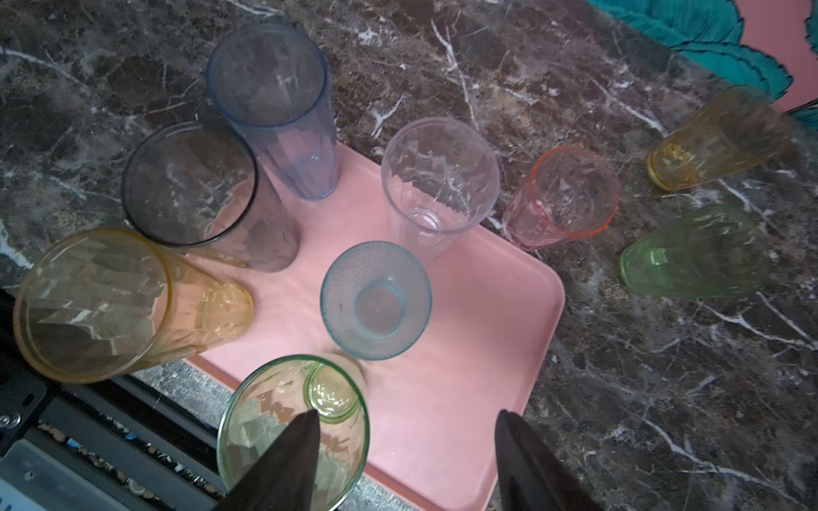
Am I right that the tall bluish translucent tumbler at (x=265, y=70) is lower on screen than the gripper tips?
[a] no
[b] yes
[a]
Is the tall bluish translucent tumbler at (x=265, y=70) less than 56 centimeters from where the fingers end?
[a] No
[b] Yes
[b]
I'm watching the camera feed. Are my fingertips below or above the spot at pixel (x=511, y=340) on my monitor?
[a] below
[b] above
[a]
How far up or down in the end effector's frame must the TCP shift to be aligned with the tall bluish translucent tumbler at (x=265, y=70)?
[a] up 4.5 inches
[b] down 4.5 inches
[a]
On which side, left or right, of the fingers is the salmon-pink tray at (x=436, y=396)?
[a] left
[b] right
[b]
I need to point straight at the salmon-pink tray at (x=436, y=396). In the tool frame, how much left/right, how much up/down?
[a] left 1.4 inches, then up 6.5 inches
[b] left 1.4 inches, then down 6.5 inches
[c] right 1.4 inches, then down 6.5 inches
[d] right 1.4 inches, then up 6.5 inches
[c]
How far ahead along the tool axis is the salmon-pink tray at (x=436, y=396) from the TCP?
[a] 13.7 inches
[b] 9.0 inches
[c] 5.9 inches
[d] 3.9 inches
[c]
